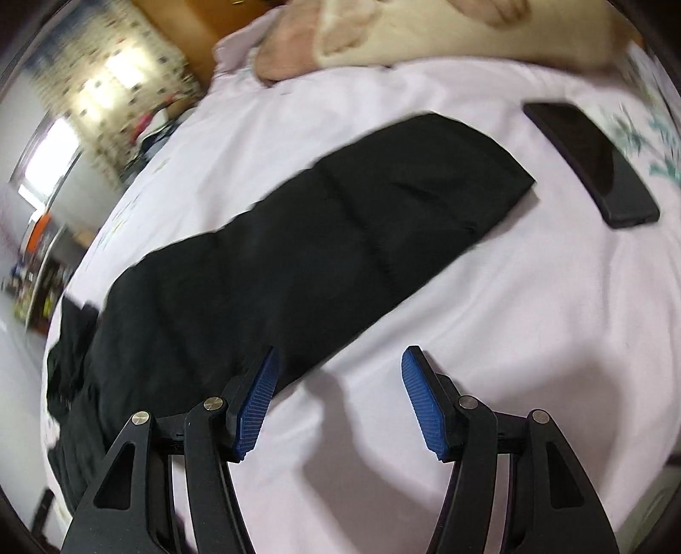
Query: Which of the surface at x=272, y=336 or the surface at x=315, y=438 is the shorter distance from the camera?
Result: The surface at x=315, y=438.
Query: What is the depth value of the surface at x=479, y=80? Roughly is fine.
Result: ~17 centimetres.
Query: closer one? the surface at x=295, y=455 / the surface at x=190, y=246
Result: The surface at x=295, y=455.
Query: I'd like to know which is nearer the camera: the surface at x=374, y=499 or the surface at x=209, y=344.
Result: The surface at x=374, y=499.
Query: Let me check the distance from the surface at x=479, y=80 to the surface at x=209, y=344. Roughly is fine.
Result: ~32 centimetres.
